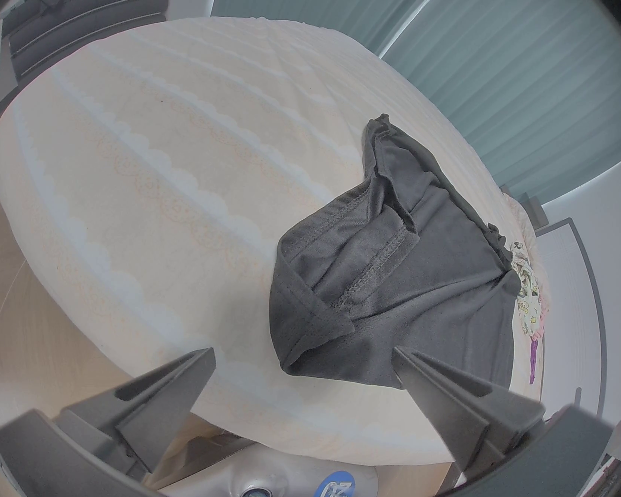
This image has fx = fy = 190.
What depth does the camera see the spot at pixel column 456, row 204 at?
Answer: I'd say 32.7 centimetres.
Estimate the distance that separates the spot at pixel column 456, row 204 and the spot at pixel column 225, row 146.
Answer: Straight line: 40.3 centimetres.
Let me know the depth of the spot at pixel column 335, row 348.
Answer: 11.8 centimetres, roughly.
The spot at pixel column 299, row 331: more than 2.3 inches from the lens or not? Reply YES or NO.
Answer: YES
